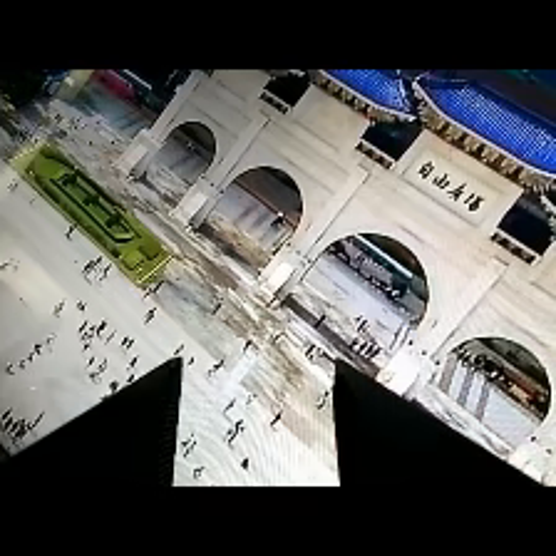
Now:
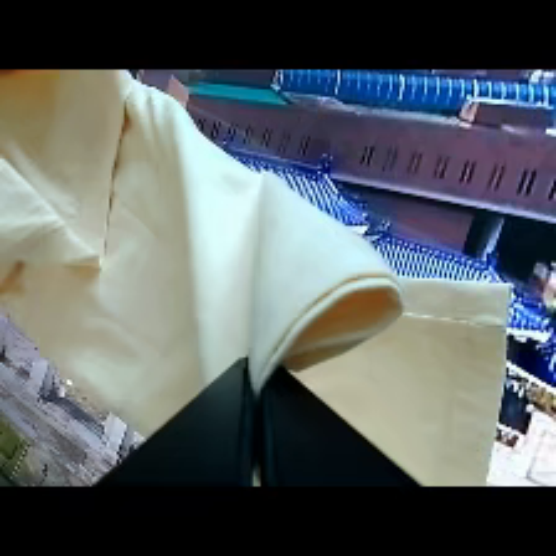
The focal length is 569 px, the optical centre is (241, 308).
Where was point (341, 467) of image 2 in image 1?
on the gripper
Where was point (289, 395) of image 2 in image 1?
on the gripper
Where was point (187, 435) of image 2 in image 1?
on the gripper
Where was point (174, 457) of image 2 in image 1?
on the gripper
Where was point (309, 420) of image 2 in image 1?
on the gripper
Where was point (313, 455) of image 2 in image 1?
on the gripper
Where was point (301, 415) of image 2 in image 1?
on the gripper
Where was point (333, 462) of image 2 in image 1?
on the gripper
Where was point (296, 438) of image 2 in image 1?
on the gripper
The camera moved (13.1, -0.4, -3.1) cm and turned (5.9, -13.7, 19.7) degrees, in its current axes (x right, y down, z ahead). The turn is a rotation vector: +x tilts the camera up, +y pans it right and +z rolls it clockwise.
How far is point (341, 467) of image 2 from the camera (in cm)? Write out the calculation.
Match in image 1: it moves with the camera, so can't triangulate
Estimated depth ~ 10.3 cm
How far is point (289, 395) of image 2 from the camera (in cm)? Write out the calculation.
Match in image 1: it moves with the camera, so can't triangulate
Estimated depth ~ 13.5 cm
